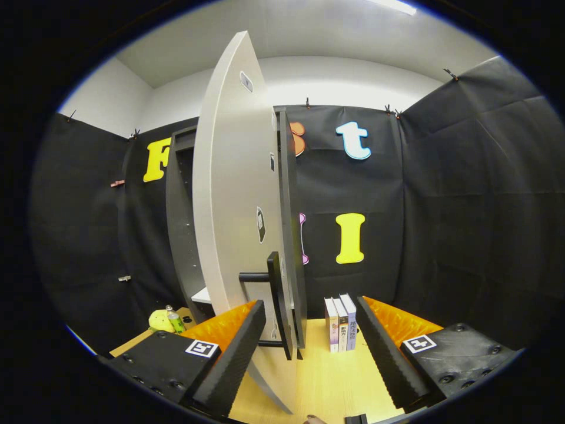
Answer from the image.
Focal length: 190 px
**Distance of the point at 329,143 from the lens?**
89.5 cm

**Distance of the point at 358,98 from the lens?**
91.1 cm

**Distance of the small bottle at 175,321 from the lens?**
57.2 cm

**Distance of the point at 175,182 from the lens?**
52.6 cm

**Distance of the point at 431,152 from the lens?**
64.2 cm

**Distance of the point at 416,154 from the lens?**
75.1 cm

